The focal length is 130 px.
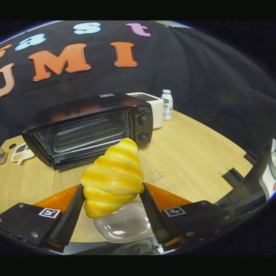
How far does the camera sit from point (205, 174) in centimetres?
34.0

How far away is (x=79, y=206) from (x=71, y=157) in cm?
28.4

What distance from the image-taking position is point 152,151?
42.1 cm

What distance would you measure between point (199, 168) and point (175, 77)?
896 millimetres

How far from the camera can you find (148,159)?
389 mm

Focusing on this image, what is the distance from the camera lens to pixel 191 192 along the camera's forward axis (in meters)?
0.288

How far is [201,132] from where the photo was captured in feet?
1.802

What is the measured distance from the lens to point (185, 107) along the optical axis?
1106 mm

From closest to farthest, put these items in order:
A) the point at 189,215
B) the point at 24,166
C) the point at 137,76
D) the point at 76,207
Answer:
the point at 189,215 → the point at 76,207 → the point at 24,166 → the point at 137,76

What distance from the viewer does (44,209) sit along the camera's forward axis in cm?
5.8

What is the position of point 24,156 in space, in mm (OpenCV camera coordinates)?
(-456, 84, 348)

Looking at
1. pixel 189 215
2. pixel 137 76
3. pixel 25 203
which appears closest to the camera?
pixel 189 215

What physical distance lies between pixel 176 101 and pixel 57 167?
3.545ft

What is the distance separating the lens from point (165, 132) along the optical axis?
0.538 meters

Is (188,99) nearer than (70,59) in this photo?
No

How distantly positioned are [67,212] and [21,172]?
42.4 cm

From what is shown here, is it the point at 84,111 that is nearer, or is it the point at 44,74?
the point at 84,111

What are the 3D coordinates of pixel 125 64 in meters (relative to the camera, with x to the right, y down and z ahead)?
(-0.054, -0.573, 0.716)

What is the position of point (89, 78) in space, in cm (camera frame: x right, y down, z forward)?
(-29.0, -45.0, 68.2)

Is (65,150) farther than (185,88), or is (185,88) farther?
(185,88)

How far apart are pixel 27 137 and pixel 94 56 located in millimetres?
701

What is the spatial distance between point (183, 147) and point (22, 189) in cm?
58.4

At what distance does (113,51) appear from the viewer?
621mm
